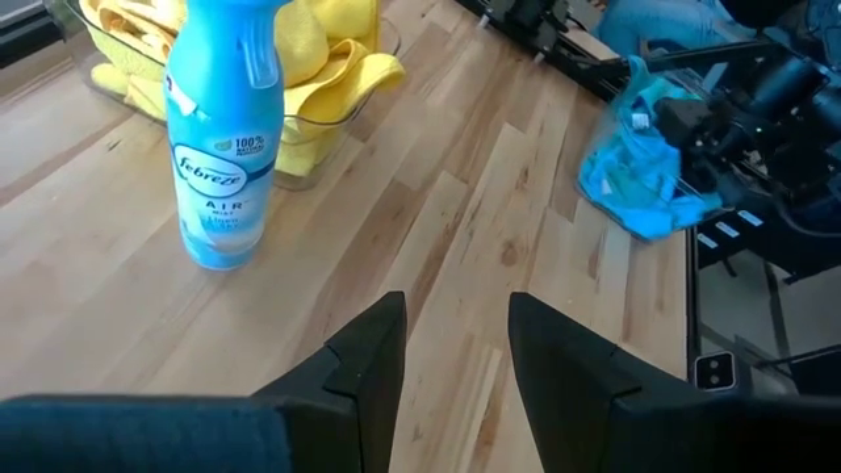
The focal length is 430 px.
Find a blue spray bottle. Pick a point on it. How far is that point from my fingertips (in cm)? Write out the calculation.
Where the fingertips would meet: pixel (462, 314), depth ≈ 11.0 cm
Blue spray bottle: pixel (224, 80), depth ≈ 18.5 cm
Forward = object depth - fingertip depth = 18.5 - 11.0 = 7.5 cm
Right of the fingertips ≈ -9.7 cm
Down from the fingertips ≈ -8.9 cm
Straight-line distance = √(forward² + right² + down²) = √(7.5² + (-9.7)² + (-8.9)²) = 15.2 cm
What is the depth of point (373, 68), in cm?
33.9
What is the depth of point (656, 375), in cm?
6.5
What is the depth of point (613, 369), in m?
0.067
